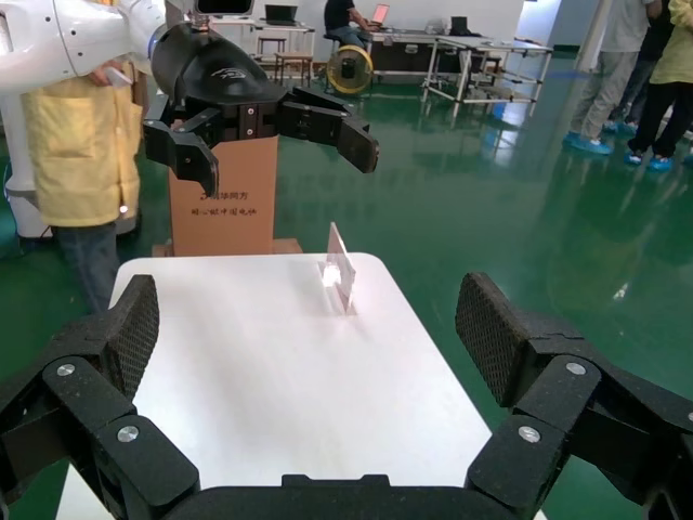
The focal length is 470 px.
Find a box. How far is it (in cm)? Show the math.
Position in the image: (221, 222)
Edge pixels: (170, 197), (274, 195)
Apparent size = sqrt((274 - 170)^2 + (197 - 195)^2) = 104 px
True size ≈ 29.7 cm
Depth = focal length * true size / apparent size = 470 * 29.7 / 104 = 134.2 cm
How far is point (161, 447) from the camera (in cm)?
7.8
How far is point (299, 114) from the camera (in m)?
0.31
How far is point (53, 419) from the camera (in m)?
0.09
